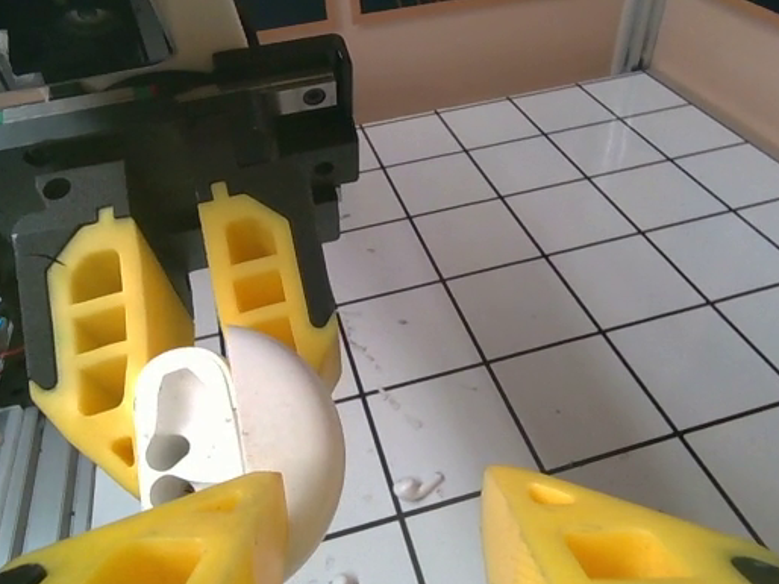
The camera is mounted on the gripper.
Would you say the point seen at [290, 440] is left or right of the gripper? left
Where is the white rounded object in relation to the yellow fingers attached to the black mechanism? Between their tips
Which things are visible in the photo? The photo shows yellow gripper fingers, a black mechanical assembly, a white rounded object and a white tiled surface.
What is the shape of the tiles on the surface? Square
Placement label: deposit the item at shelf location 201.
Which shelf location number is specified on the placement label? Shelf location 201
